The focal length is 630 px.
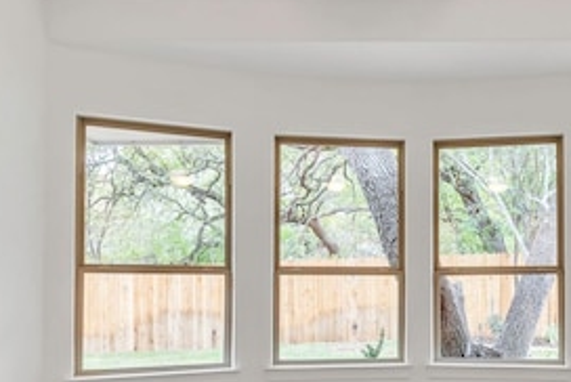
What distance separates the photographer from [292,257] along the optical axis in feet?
16.2

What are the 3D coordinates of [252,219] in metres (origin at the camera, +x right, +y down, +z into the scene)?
(-0.21, 0.23, 4.87)

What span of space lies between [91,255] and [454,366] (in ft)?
8.98

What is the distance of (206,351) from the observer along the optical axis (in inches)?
188

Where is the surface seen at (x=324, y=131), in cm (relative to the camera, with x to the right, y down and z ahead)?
(33, -45, 498)

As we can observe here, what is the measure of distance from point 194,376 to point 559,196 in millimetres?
3024

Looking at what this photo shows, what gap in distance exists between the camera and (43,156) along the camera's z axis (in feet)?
15.2

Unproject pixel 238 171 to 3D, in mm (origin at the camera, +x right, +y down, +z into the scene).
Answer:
(-309, -129, 4913)

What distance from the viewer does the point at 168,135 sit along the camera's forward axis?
4.96 m

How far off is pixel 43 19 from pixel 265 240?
6.63 feet

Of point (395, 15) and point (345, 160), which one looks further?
point (345, 160)

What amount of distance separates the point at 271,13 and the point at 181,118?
104 centimetres

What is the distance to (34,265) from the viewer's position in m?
4.47

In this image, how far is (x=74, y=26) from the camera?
4.68 m

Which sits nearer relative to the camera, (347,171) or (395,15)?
(395,15)

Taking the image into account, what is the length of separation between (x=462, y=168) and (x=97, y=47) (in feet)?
8.89

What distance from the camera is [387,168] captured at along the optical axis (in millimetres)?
4982

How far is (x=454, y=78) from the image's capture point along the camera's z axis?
4.79 metres

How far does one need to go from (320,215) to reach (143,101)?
147 centimetres

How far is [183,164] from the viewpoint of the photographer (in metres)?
4.94
